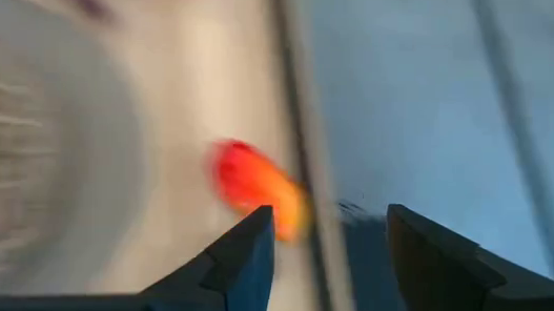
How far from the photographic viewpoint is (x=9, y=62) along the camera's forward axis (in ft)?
1.23

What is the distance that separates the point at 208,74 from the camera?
0.41 m

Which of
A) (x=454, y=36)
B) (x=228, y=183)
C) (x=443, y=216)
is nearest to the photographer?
(x=228, y=183)

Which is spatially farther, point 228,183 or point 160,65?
point 160,65

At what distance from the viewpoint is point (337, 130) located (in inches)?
52.06

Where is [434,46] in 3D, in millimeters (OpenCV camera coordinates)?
(712, -490, 1505)

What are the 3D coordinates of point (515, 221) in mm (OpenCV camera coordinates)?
(986, 271, 1329)

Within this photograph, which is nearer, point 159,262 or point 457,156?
point 159,262

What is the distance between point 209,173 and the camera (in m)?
0.38

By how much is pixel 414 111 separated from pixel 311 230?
118.9cm

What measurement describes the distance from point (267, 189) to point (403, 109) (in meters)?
1.21

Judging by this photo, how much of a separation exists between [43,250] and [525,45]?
6.548 ft

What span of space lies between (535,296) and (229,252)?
0.06m

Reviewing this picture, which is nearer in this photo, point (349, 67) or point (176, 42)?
point (176, 42)

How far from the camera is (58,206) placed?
1.145 feet

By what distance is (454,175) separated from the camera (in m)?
1.35

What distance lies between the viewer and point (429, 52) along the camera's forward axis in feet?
4.89

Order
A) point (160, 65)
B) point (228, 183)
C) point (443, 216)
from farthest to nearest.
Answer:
point (443, 216), point (160, 65), point (228, 183)

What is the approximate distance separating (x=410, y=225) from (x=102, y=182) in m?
0.35

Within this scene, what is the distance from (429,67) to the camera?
1469 millimetres

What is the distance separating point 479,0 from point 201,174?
1812mm

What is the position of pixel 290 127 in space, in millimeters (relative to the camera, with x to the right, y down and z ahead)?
(17, -33, 407)

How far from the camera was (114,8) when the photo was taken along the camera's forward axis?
1.351ft
